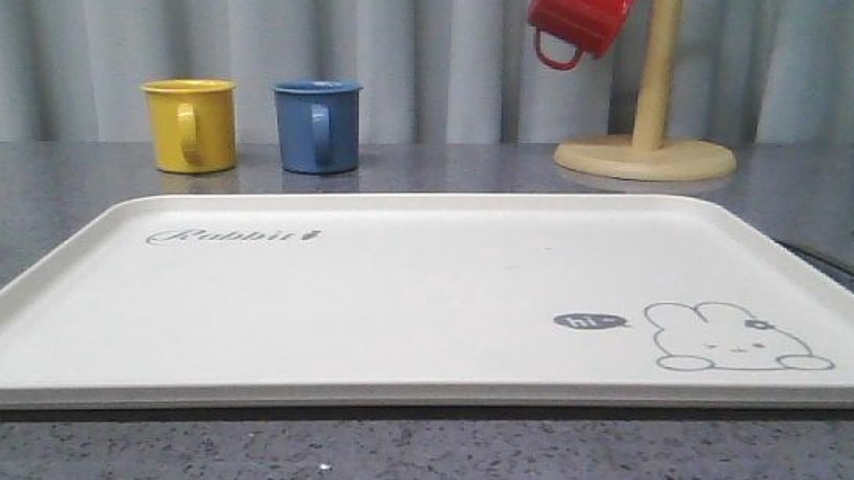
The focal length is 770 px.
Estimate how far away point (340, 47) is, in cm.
80.4
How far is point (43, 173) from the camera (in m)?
0.804
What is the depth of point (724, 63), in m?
0.789
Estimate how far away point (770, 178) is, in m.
0.782
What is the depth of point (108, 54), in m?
0.739
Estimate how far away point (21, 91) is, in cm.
76.5
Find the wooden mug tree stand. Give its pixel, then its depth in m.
(649, 156), 0.663 m
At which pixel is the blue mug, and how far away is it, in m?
(318, 120), 0.604 m
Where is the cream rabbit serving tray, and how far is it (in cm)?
(785, 327), 34.3 cm
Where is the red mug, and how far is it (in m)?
(589, 10), 0.605 m
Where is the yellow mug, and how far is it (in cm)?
(191, 121), 60.5 cm
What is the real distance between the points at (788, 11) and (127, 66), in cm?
63.1
